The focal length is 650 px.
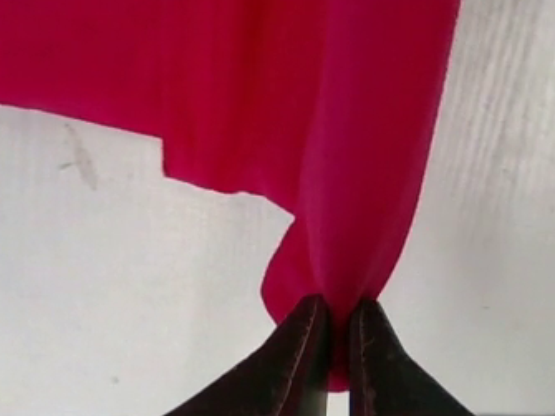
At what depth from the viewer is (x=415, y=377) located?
0.309 feet

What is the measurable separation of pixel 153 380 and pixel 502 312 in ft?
0.561

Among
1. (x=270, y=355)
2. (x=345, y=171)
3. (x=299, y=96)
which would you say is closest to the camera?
(x=270, y=355)

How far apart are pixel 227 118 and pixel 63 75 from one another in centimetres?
6.5

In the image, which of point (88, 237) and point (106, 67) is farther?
point (88, 237)

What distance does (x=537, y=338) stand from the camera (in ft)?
0.973

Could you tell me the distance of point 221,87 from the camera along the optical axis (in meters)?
0.261

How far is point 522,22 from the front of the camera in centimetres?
25.4

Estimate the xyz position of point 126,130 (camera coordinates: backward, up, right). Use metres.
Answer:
(-0.279, 0.032, -0.061)

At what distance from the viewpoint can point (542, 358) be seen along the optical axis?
0.299 m

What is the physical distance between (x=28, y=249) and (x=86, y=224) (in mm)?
30

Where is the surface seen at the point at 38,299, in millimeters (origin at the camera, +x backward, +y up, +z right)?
(-310, -42, -108)

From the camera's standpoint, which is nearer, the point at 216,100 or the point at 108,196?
the point at 216,100

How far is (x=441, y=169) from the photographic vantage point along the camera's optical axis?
275mm

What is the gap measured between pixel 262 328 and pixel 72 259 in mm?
91

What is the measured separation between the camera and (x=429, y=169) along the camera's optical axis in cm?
27.6

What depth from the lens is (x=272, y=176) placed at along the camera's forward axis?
274 millimetres

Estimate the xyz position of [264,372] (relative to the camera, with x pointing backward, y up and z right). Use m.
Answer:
(-0.098, -0.025, -0.002)

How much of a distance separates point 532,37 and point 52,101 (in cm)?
19.6

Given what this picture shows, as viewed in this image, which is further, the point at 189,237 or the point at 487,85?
the point at 189,237

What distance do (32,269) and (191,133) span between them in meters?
0.100

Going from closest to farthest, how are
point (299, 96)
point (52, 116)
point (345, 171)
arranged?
point (345, 171)
point (299, 96)
point (52, 116)

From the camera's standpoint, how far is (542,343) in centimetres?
29.7
